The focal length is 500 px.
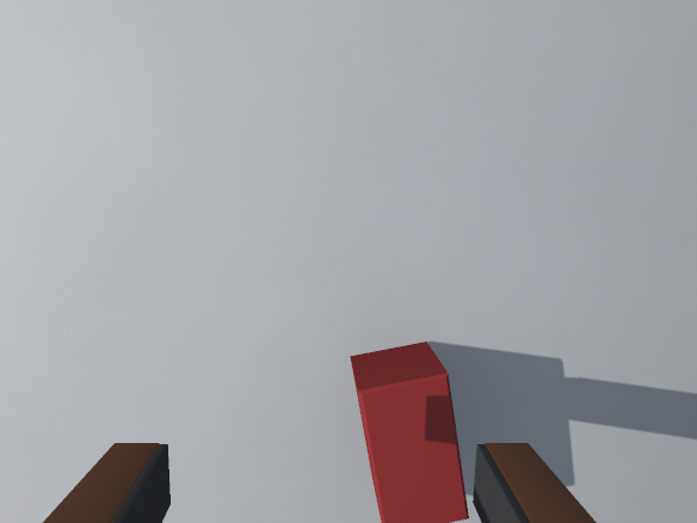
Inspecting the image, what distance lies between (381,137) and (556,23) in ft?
0.213

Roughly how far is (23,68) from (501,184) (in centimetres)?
15.1

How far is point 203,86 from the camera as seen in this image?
5.92 inches

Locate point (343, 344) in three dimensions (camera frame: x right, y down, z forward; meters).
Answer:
(-0.002, 0.028, 0.169)

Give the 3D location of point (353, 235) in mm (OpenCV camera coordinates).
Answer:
(2, -8, 162)

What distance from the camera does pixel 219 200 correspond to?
0.157 meters

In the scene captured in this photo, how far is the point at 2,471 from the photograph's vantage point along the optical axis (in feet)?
0.549

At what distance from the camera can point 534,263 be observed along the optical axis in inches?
6.66

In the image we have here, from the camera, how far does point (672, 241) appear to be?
17.2cm

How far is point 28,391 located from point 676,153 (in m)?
0.228

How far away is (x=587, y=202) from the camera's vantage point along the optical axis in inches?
6.56

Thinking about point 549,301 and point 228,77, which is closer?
point 228,77

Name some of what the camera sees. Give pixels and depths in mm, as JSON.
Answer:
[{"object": "block", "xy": [411, 437], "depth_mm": 146}]

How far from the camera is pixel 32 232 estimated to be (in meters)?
0.154

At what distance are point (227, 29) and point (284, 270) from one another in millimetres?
75

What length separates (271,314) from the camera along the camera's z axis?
165mm
